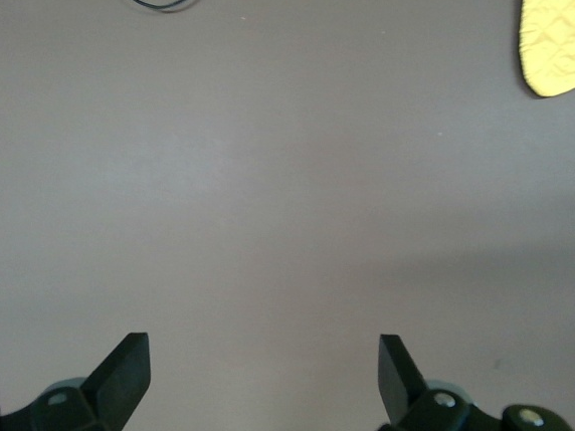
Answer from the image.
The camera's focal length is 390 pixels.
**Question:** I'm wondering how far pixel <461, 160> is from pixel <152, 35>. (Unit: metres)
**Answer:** 0.529

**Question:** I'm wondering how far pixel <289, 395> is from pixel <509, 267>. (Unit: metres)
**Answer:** 0.412

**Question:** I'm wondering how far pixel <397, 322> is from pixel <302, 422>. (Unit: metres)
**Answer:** 0.232

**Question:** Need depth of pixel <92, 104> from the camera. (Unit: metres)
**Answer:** 0.630

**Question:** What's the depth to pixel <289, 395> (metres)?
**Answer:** 0.649

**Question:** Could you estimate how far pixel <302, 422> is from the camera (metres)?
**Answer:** 0.651

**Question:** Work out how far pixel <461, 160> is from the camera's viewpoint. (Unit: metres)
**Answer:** 0.604

